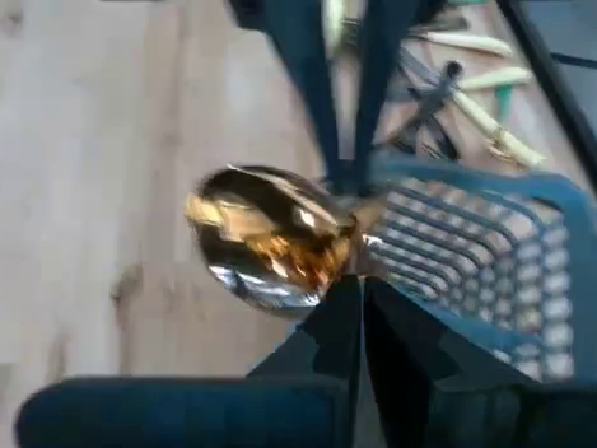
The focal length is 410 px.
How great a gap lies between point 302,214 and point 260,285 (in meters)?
0.024

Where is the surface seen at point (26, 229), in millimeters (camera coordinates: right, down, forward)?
(-171, 4, 270)

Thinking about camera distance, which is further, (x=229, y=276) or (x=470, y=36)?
(x=470, y=36)

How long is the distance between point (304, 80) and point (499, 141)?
362mm

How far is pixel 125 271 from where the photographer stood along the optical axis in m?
0.270

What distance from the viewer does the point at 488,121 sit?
0.421 m

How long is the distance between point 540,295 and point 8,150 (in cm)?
33.9

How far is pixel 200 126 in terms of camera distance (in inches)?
13.32

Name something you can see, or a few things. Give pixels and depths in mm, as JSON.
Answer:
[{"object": "bowl", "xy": [275, 239], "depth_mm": 120}]

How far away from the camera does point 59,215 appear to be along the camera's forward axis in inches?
10.97

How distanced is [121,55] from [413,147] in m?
0.267

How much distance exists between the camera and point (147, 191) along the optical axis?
30.1cm

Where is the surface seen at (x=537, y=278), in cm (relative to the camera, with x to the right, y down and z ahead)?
(11.3, 2.5, 18.7)

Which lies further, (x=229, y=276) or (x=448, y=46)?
(x=448, y=46)

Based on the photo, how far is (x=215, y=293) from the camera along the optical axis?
0.276 metres

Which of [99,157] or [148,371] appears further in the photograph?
[99,157]

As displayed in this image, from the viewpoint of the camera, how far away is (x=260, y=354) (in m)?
0.263

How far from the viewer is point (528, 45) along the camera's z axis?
0.500m
